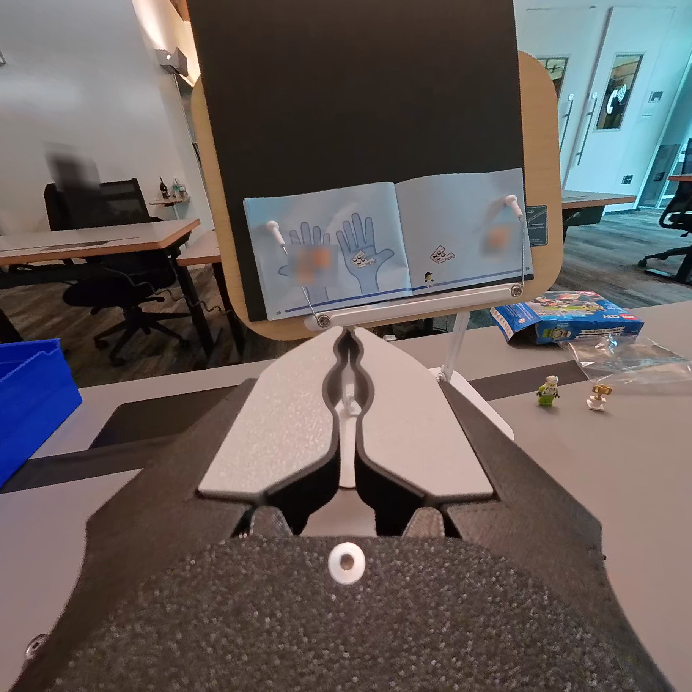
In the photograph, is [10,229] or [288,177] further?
[10,229]

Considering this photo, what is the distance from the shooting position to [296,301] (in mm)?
272

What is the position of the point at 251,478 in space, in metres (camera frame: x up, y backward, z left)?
(-0.029, -0.066, 0.020)

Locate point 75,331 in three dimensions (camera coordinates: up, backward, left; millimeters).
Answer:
(111, -2467, 2139)

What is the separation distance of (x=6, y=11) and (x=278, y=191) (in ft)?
16.447

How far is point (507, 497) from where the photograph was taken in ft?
0.203

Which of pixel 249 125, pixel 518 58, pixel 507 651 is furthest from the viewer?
pixel 518 58

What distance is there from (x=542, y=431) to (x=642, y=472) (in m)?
0.091

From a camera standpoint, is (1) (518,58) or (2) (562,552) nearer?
(2) (562,552)

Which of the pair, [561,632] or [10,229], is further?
[10,229]

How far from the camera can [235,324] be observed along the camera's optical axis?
1978mm

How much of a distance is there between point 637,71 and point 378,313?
642.5cm

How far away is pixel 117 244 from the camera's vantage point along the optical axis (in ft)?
4.571

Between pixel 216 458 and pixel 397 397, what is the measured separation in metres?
0.049

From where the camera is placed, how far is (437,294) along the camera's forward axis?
30.0 cm

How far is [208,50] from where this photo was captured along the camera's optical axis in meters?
0.250

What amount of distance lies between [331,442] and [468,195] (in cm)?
30.0

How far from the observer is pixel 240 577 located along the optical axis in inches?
1.83

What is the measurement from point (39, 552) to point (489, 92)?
0.596 m

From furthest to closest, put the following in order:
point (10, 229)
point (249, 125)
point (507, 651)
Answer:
point (10, 229), point (249, 125), point (507, 651)

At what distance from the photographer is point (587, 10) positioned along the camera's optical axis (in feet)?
11.907

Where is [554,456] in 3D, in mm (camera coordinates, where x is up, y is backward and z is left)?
(-121, -326, -227)

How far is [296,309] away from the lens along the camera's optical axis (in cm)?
27.2
